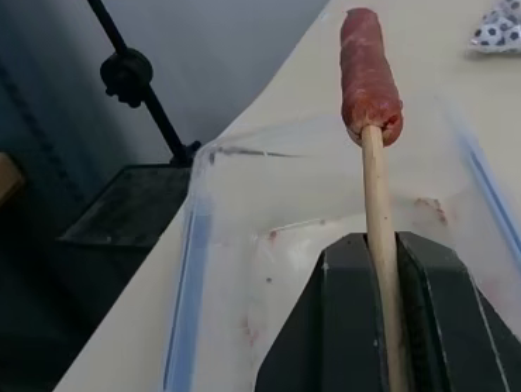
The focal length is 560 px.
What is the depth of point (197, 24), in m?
0.812
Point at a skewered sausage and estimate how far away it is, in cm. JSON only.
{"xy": [368, 75], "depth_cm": 13.9}
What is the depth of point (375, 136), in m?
0.124
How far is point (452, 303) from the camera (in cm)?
7.1
